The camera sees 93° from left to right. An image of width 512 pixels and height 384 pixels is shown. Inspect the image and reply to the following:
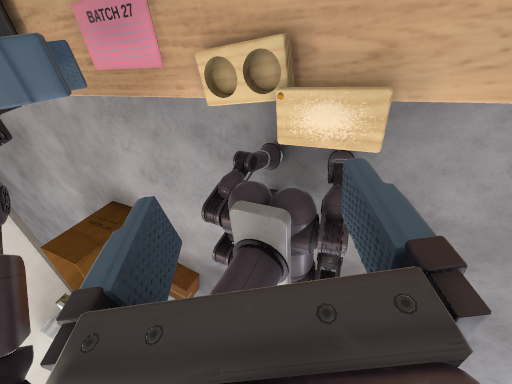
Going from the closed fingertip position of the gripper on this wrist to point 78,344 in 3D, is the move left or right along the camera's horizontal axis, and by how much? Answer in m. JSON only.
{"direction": "left", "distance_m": 0.045}

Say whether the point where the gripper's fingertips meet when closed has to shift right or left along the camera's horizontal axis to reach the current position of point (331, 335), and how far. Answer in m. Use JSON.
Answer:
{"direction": "right", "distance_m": 0.018}

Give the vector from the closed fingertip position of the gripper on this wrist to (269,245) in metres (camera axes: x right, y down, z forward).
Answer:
(0.042, 0.154, 0.602)

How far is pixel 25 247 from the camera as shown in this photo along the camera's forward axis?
3.812 meters

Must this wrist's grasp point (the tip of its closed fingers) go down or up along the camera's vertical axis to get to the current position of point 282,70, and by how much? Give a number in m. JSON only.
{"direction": "up", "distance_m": 0.121}

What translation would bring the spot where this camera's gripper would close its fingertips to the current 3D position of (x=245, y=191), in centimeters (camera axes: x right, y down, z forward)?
(-3.2, -0.9, 64.1)

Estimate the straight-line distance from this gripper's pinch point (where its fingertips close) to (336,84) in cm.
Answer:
17.0

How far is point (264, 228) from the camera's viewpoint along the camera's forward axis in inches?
27.86

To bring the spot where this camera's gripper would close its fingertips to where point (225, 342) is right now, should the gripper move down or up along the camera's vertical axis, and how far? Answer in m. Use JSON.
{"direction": "down", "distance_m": 0.028}

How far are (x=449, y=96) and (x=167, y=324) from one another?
0.259 meters

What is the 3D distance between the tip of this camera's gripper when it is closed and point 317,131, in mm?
137

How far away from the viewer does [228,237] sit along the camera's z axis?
106.4 centimetres

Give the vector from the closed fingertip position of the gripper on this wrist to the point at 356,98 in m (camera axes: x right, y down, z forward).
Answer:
(0.087, -0.087, 0.075)

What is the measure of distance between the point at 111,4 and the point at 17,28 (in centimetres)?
21.9

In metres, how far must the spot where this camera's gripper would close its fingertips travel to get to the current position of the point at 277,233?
0.580

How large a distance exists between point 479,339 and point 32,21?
2132 mm

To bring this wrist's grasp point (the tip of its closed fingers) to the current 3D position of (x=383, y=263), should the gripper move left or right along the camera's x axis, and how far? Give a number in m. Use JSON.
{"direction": "right", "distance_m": 0.046}

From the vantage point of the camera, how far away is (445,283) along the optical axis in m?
0.064

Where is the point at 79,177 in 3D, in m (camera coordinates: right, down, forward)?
(-1.636, -0.134, 2.253)

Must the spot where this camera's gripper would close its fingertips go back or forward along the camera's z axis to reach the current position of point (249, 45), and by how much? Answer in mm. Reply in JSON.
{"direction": "forward", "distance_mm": 96}
